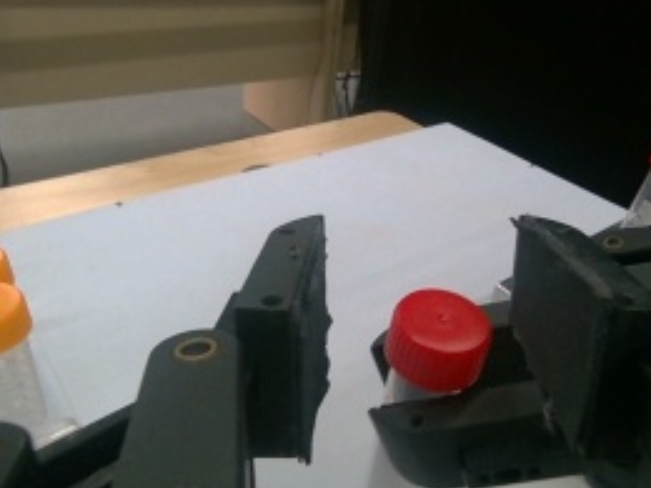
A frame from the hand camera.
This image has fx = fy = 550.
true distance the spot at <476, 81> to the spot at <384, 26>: 11.7 inches
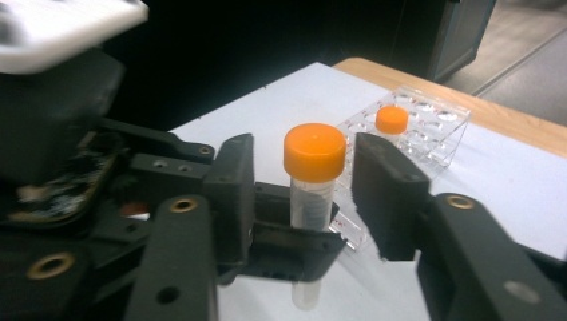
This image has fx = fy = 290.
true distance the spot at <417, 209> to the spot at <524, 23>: 126.6 inches
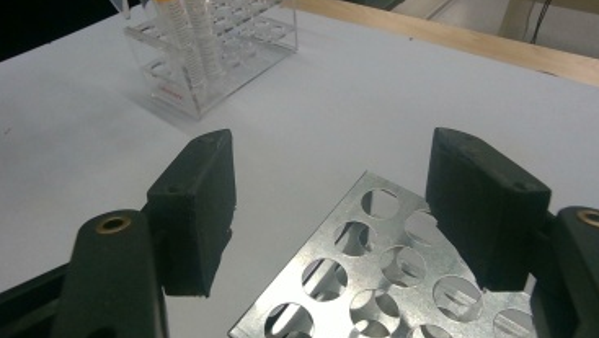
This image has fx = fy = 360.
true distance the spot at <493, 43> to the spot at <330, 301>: 17.5 inches
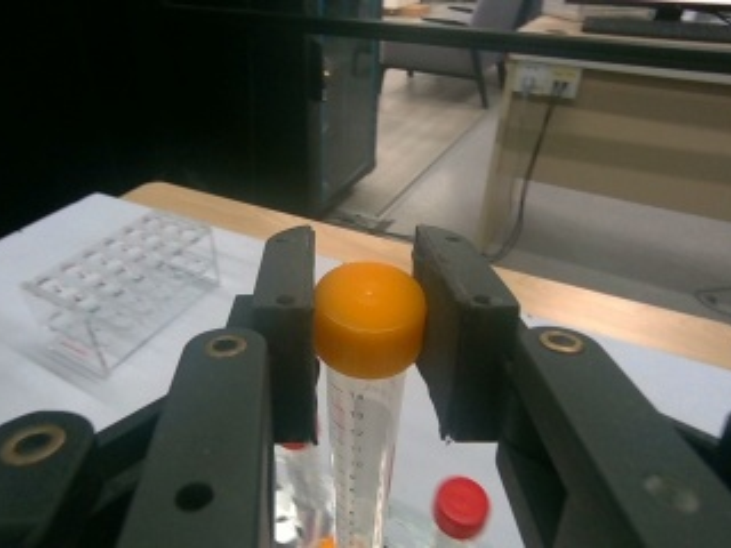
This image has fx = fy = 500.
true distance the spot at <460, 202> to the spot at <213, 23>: 51.1 inches
